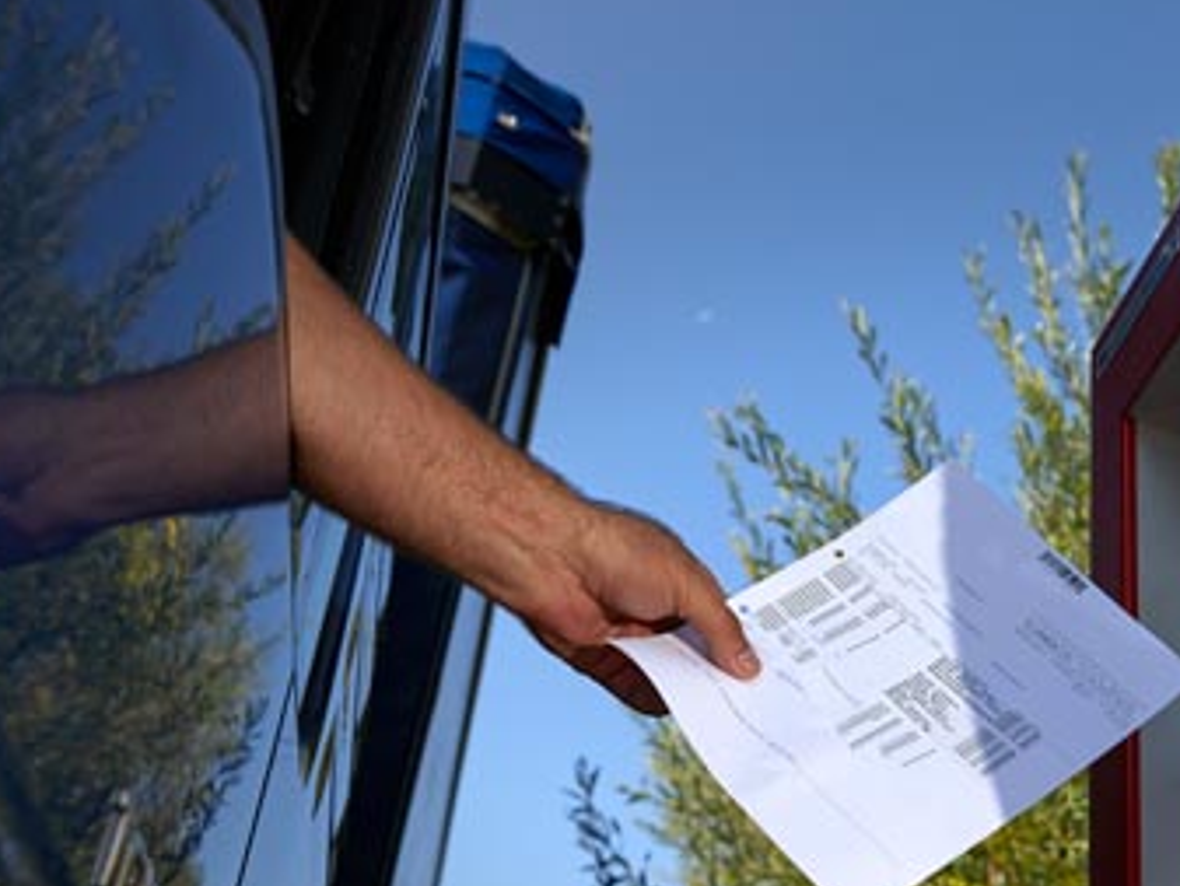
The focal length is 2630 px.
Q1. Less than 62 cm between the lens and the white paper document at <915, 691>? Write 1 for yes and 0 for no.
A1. 0

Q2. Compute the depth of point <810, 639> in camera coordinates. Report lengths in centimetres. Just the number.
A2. 153.6

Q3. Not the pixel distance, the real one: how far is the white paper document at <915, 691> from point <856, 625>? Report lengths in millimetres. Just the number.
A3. 64

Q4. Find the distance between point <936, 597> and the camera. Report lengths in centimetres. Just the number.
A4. 154.4

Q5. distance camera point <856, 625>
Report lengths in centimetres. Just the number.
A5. 153.8

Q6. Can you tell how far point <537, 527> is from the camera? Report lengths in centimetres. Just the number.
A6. 154.4

